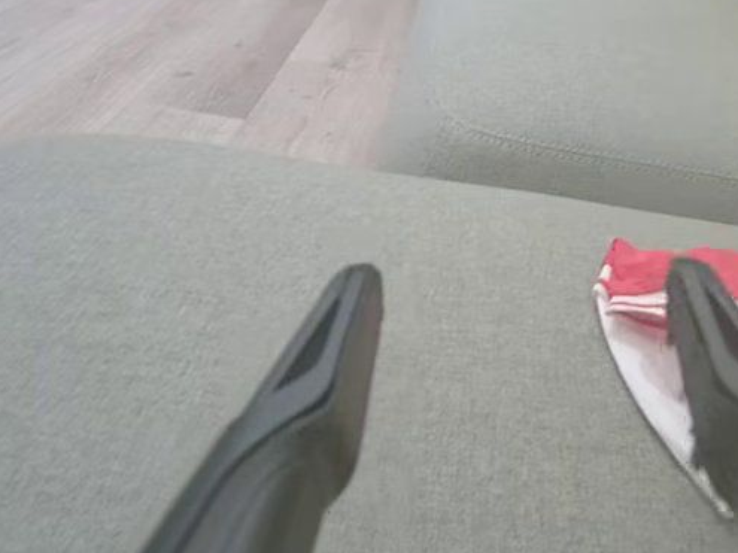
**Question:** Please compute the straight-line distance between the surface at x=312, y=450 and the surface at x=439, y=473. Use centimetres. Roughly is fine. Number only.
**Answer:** 17

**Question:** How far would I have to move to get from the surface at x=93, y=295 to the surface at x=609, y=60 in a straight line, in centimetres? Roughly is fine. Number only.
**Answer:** 53

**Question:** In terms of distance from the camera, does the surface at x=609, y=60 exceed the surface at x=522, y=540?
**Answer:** yes

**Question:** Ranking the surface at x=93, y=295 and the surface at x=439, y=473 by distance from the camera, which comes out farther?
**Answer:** surface at x=93, y=295

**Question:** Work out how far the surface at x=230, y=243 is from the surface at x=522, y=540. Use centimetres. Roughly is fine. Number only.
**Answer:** 19

